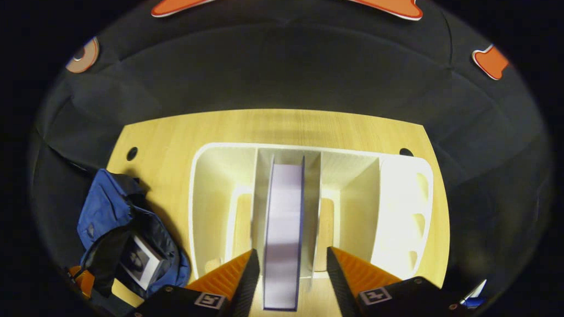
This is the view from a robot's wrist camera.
From where this photo was taken, how far away is the point at column 324, row 296, in mm? Tell me briefly. I'd say 247 millimeters.
Can you measure the point at column 324, row 296 to the point at column 354, row 270, in mm? Tell me briefly. Roughly 289 millimeters.
What's the depth to the point at column 188, row 178, in mm? Tell me briefly. It's about 378 millimeters away.
Roughly how far is the point at column 296, row 113 from the point at column 412, row 134 in the actual scene, in mm? Tell me briefly. I get 372 millimeters.
how much further is the point at column 341, row 155 than the point at column 354, row 270 from the cam
Answer in mm. Tell me briefly. I'd say 126 millimeters.
